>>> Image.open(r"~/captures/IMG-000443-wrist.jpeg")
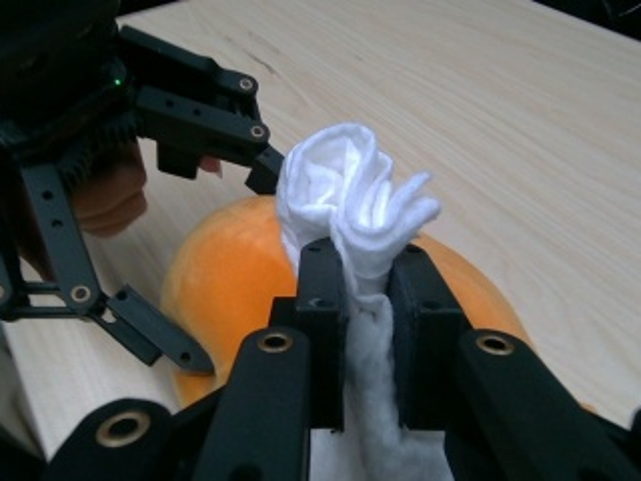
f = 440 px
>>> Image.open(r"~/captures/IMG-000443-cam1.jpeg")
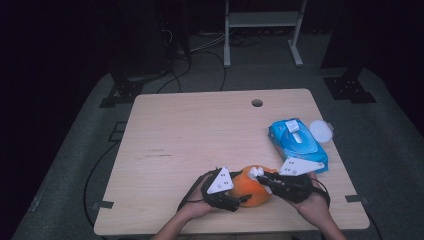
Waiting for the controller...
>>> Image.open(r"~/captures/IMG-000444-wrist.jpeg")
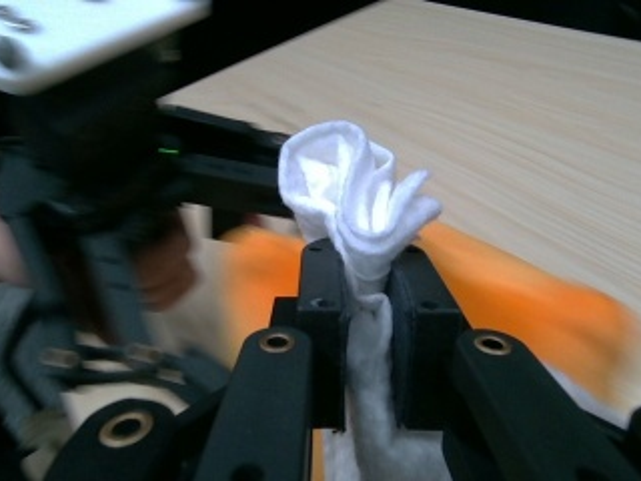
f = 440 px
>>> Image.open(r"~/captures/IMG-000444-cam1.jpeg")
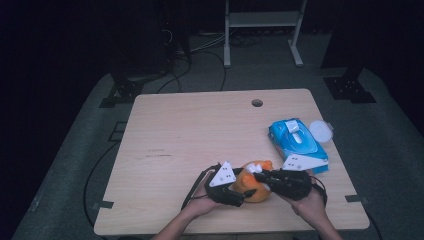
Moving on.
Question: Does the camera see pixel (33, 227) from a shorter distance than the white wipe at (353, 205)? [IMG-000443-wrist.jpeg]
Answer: No

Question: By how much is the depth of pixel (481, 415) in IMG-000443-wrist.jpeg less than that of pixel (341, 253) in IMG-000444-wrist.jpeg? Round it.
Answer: 4 centimeters

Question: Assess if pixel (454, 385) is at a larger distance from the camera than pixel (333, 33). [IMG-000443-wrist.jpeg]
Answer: No

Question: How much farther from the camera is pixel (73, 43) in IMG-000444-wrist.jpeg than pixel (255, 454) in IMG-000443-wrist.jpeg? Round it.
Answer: 6 centimeters

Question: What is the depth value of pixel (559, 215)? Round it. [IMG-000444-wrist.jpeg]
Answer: 30 centimeters

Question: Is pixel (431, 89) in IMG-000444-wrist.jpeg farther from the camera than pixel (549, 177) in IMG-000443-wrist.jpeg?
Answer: Yes

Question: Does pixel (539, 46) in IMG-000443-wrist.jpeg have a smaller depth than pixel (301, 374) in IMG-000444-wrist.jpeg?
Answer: No

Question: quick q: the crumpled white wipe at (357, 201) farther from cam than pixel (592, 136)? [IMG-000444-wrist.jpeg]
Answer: No

